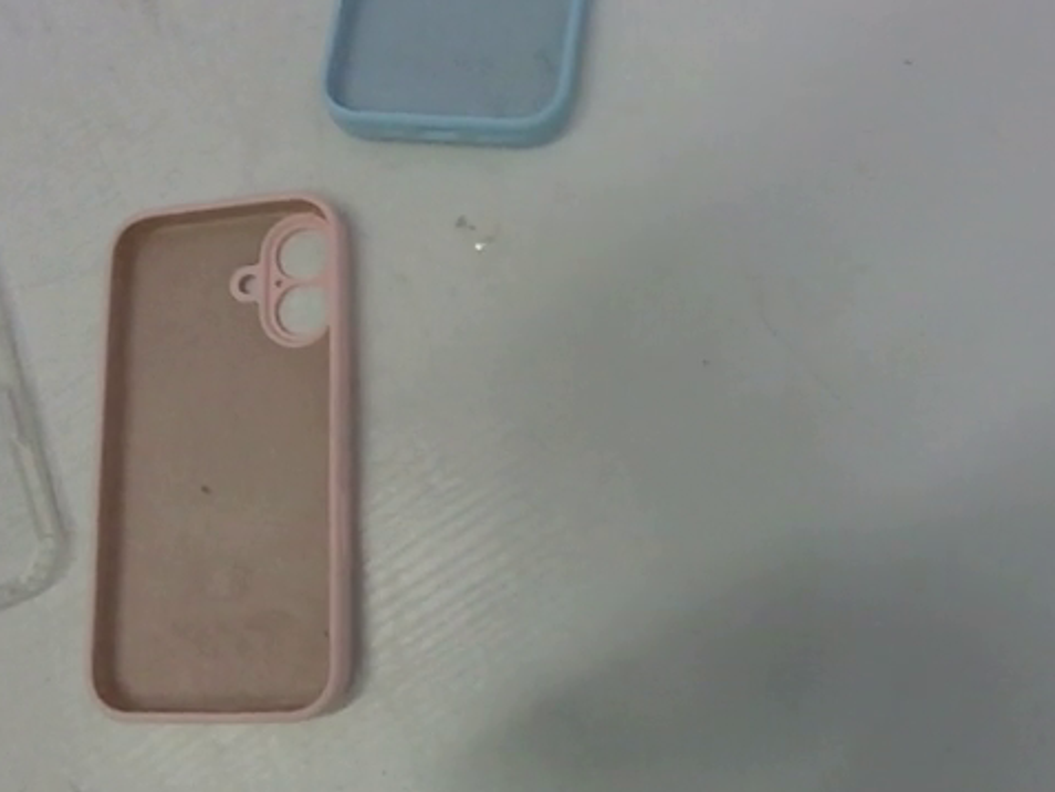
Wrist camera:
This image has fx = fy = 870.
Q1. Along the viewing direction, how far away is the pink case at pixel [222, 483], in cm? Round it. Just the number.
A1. 24

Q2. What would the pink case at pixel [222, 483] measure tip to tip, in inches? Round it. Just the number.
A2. 6

